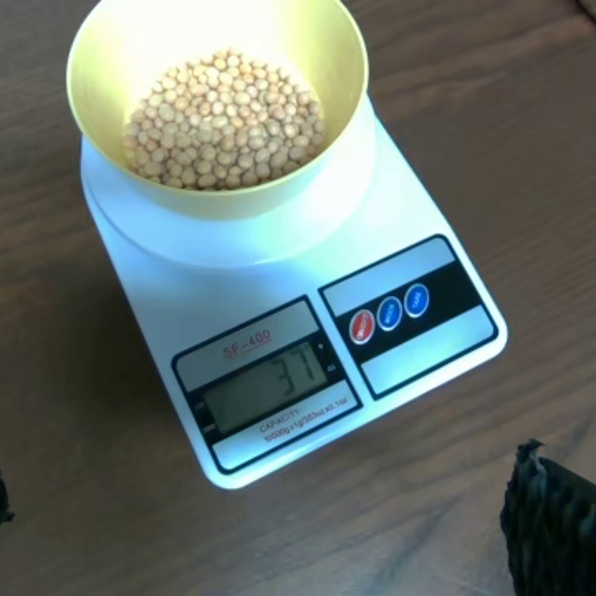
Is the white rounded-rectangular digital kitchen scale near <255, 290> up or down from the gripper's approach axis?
Down
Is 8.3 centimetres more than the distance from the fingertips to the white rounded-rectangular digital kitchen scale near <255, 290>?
No
